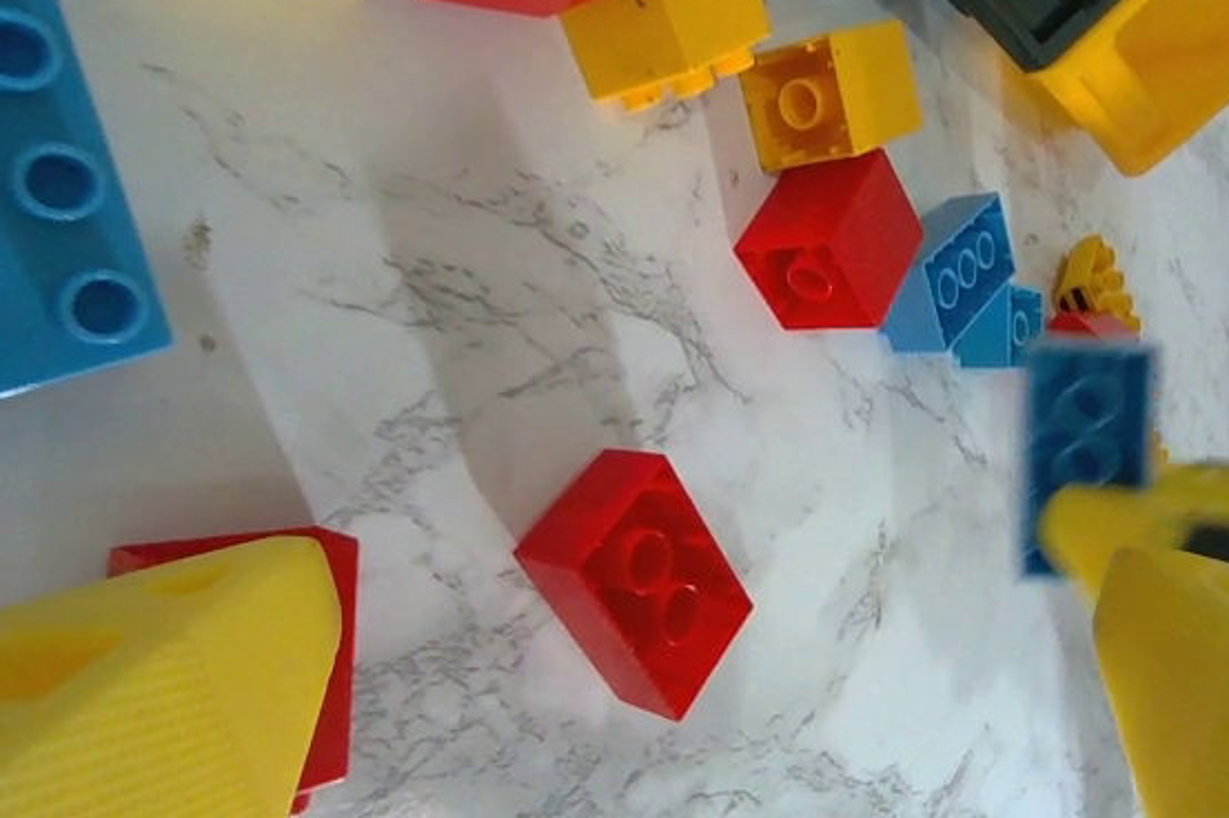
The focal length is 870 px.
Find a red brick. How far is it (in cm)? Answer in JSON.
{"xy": [635, 575], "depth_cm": 17.8}
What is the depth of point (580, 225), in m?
0.196
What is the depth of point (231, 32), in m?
0.142
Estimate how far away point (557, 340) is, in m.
0.191
